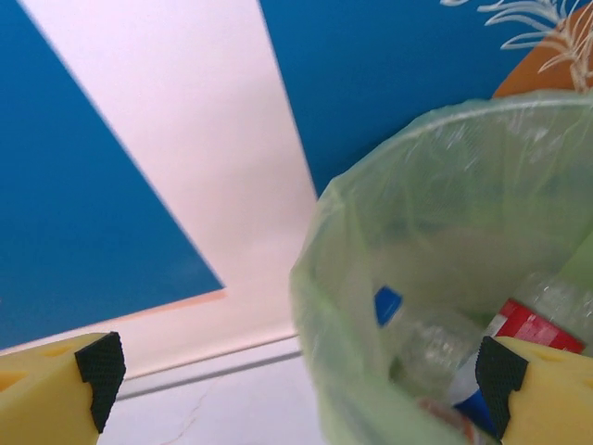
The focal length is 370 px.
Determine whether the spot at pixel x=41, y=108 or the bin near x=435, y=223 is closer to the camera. spot at pixel x=41, y=108
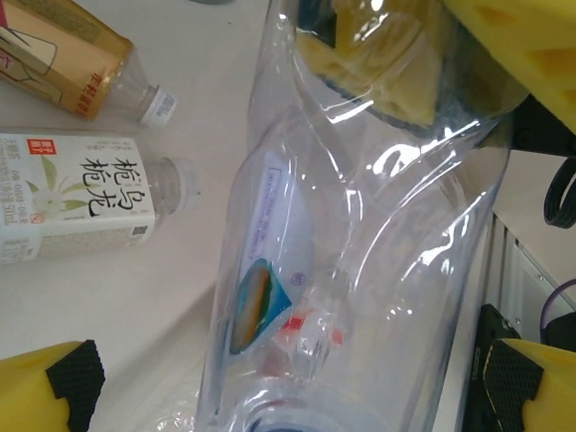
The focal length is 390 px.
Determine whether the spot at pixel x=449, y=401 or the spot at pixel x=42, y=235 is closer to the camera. spot at pixel x=42, y=235
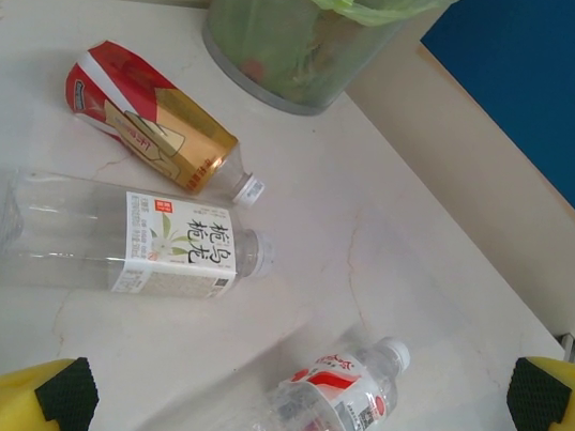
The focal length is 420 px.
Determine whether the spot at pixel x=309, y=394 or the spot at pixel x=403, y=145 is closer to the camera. spot at pixel x=309, y=394
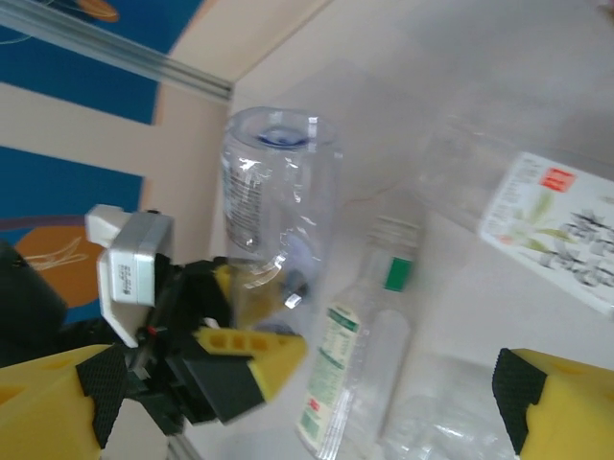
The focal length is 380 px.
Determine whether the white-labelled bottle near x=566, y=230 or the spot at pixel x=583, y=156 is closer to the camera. white-labelled bottle near x=566, y=230
